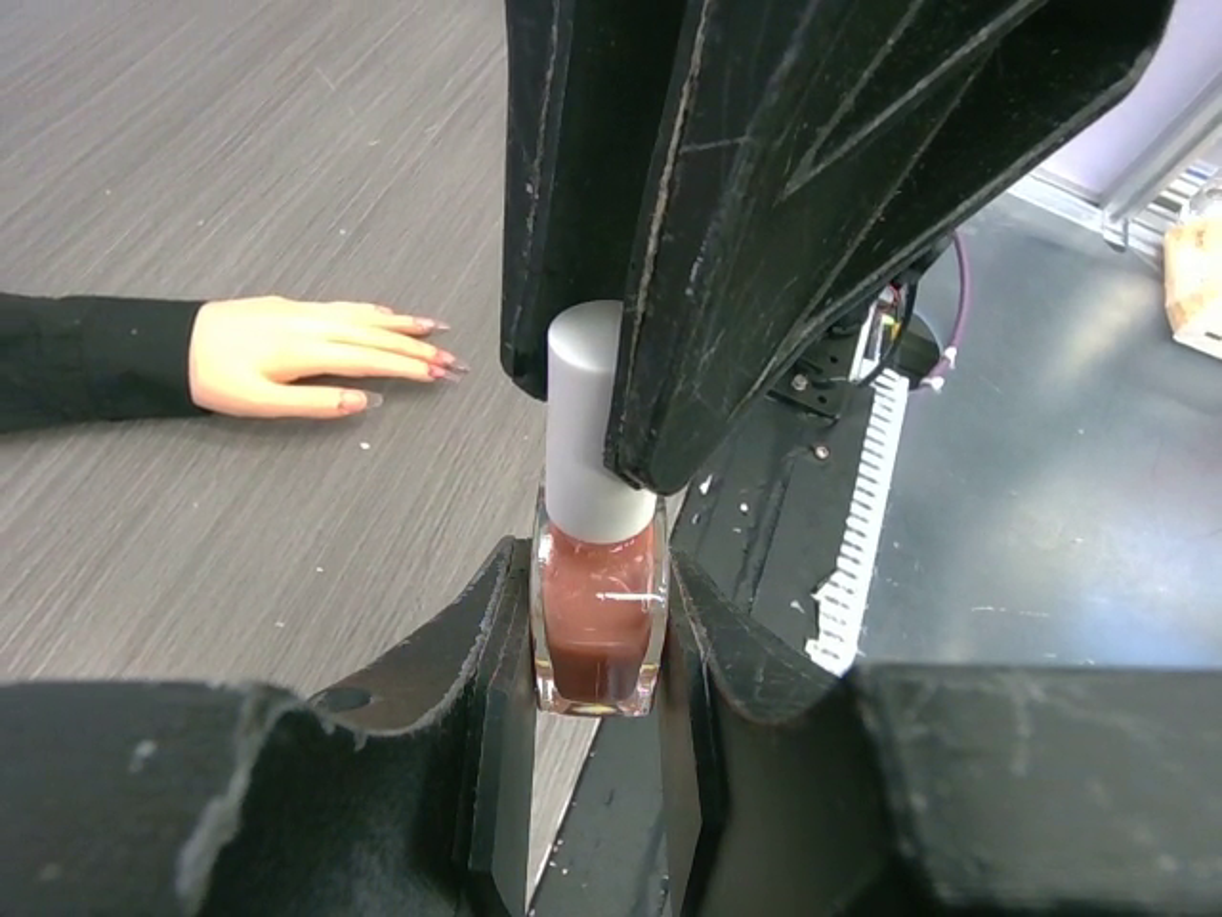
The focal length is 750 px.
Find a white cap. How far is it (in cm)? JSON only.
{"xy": [596, 507], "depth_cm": 10.0}
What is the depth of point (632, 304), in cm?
7.8
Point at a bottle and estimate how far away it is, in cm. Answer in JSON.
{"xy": [600, 562], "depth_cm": 10.6}
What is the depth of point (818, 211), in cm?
8.0
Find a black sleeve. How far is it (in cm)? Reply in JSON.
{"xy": [83, 358], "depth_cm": 38.6}
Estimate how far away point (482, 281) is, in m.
0.524
